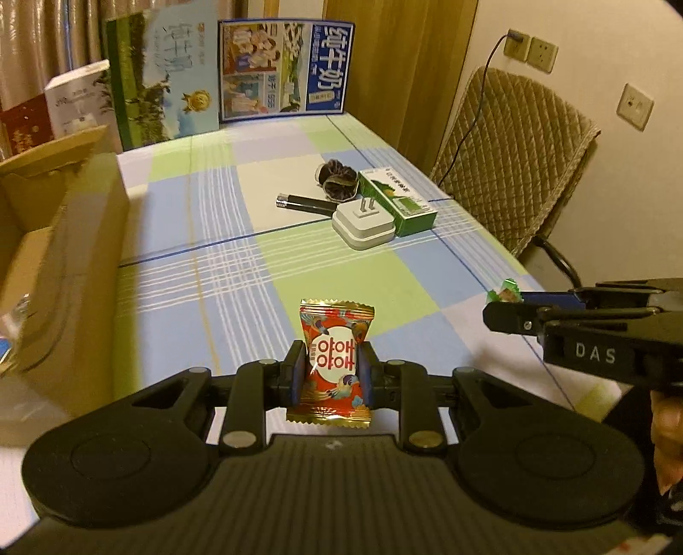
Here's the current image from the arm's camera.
Prompt: Which of the two, the red candy @ (334, 363) or the surface at (275, 16), is further from the camera? Use a full sentence.
Response: Between the surface at (275, 16) and the red candy @ (334, 363), the one that lies farther from the camera is the surface at (275, 16).

Prompt: Do you think the box @ (60, 239) or the surface at (364, 242) is closer to the camera? Use a full sentence.
Response: Of the box @ (60, 239) and the surface at (364, 242), the camera is closer to the box @ (60, 239).

Prompt: In terms of distance to the camera, which is greater: the surface at (107, 167) or the surface at (426, 387)? Use a full sentence.
Response: Between the surface at (107, 167) and the surface at (426, 387), the greater distance from the camera belongs to the surface at (107, 167).

Prompt: Estimate how far from the lens the surface at (143, 269) is. In millimetres, please. Roughly is fine. Tell me briefly.
Response: The surface at (143, 269) is at a depth of 314 mm.

